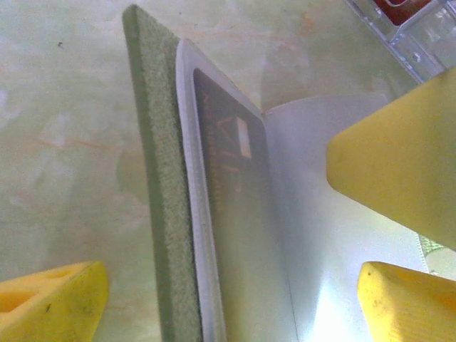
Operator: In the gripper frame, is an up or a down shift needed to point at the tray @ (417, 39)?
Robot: up
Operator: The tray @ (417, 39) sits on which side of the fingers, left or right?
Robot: right
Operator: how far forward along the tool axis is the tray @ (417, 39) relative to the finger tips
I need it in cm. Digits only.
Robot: 11.8
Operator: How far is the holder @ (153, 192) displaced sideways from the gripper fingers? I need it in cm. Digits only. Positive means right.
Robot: -1.5
